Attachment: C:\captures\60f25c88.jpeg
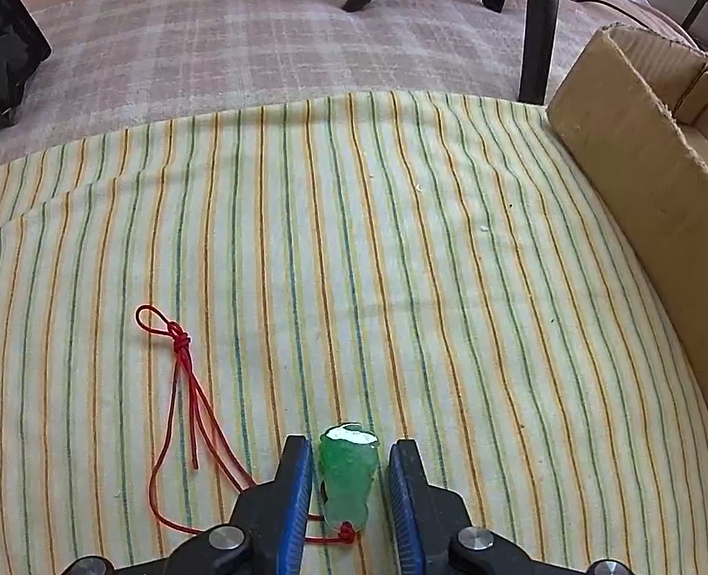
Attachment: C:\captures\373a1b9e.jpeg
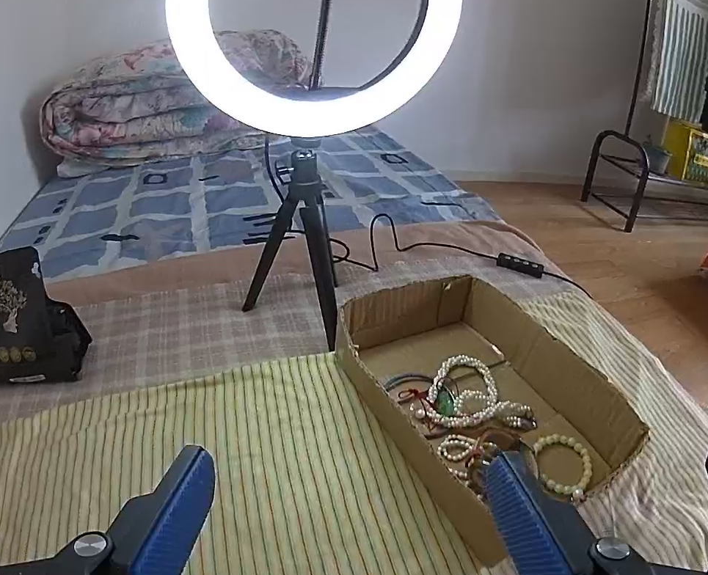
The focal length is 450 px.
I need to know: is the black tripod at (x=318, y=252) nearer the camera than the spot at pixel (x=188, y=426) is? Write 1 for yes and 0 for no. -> 0
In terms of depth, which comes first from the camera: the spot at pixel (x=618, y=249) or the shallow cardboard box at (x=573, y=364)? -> Out of the spot at pixel (x=618, y=249) and the shallow cardboard box at (x=573, y=364), closest to the camera is the shallow cardboard box at (x=573, y=364).
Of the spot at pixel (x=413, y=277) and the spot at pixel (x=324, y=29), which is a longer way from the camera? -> Between the spot at pixel (x=413, y=277) and the spot at pixel (x=324, y=29), the greater distance from the camera belongs to the spot at pixel (x=413, y=277).
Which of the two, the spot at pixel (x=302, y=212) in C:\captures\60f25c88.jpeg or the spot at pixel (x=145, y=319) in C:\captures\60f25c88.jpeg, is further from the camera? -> Of the pair the spot at pixel (x=302, y=212) in C:\captures\60f25c88.jpeg and the spot at pixel (x=145, y=319) in C:\captures\60f25c88.jpeg, the one farther out is the spot at pixel (x=302, y=212) in C:\captures\60f25c88.jpeg.
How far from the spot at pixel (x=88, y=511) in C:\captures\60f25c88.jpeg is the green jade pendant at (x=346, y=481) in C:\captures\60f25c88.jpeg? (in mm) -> The distance of the green jade pendant at (x=346, y=481) in C:\captures\60f25c88.jpeg from the spot at pixel (x=88, y=511) in C:\captures\60f25c88.jpeg is about 77 mm.
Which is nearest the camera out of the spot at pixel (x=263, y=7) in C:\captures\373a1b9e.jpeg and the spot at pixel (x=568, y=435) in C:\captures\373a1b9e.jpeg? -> Of the spot at pixel (x=263, y=7) in C:\captures\373a1b9e.jpeg and the spot at pixel (x=568, y=435) in C:\captures\373a1b9e.jpeg, the lower depth value goes to the spot at pixel (x=568, y=435) in C:\captures\373a1b9e.jpeg.
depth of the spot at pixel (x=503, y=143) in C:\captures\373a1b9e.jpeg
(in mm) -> In camera coordinates, the spot at pixel (x=503, y=143) in C:\captures\373a1b9e.jpeg has a depth of 1935 mm.
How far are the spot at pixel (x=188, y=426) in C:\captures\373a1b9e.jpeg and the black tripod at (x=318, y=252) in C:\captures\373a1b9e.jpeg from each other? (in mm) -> A string stretched from the spot at pixel (x=188, y=426) in C:\captures\373a1b9e.jpeg to the black tripod at (x=318, y=252) in C:\captures\373a1b9e.jpeg would measure 205 mm.
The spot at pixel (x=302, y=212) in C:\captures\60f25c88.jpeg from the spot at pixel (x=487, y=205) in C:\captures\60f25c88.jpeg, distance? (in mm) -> The spot at pixel (x=302, y=212) in C:\captures\60f25c88.jpeg and the spot at pixel (x=487, y=205) in C:\captures\60f25c88.jpeg are 72 mm apart.
